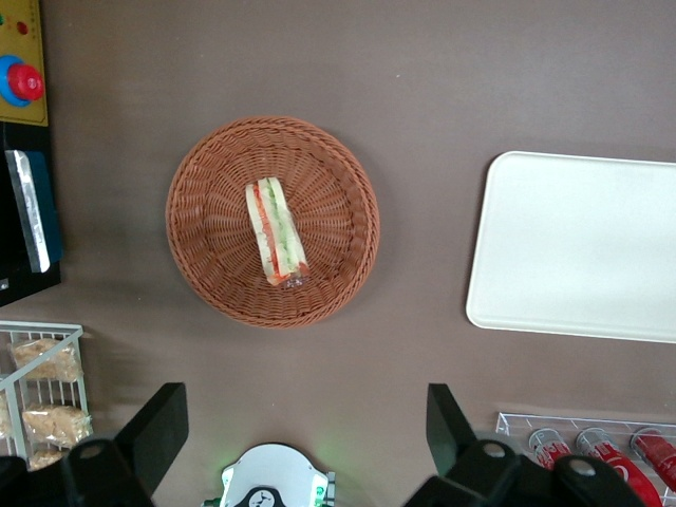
**Question:** Check which of the sandwich located at (276,231) and the tray located at (576,248) is farther from the camera. Reply in plain English.
**Answer:** The tray lies farther out.

**Question:** Check which of the point at (349,474) and the point at (387,119) is farther from the camera. Reply in plain English.
**Answer:** The point at (349,474) lies farther out.

**Question:** Check which of the point at (96,330) and the basket located at (211,169) is farther from the camera. Reply in plain English.
**Answer:** The point at (96,330) lies farther out.

**Question:** Check which of the point at (358,51) and the point at (334,320) is farther from the camera. Reply in plain English.
**Answer:** The point at (334,320) lies farther out.

**Question:** Check which of the point at (474,342) and the point at (174,15) is farther from the camera. Reply in plain English.
**Answer:** The point at (474,342) lies farther out.

**Question:** Please compute the straight-line distance between the point at (358,51) and the sandwich located at (276,231). Reply in plain English.
**Answer:** About 266 mm apart.

**Question:** Distance from the basket located at (211,169) to the tray located at (576,248)? Reply in plain English.
**Answer:** About 539 mm, straight-line.

